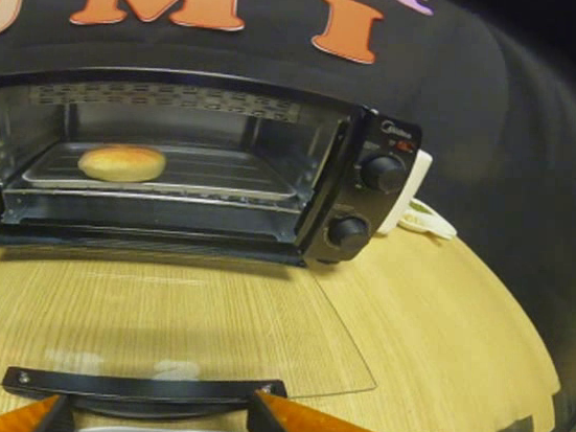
> What is the true 3D distance from pixel [152, 254] to pixel [393, 113]? Answer in centimeters. Digits only.
78.5
> What's the camera's distance to pixel [37, 264]? Answer in centimeters. Digits only.
23.5
> Pixel [19, 363] is it farther from camera than pixel [152, 254]? Answer yes or no.
No.
> Does pixel [393, 113] lie farther from the camera than pixel [377, 168]? Answer yes or no.
Yes.
